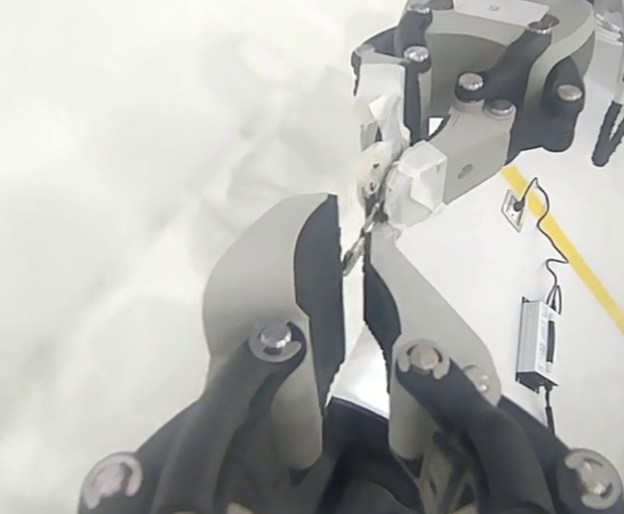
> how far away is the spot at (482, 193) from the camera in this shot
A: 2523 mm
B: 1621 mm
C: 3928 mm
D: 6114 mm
B
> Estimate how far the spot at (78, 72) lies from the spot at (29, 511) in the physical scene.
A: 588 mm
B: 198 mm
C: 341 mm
B
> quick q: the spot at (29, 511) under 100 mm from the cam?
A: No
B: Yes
A
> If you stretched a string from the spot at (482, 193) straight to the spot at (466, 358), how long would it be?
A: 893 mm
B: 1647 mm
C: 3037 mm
B
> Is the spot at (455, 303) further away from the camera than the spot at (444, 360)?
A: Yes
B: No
A
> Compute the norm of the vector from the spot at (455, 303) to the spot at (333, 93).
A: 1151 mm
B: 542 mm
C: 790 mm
A
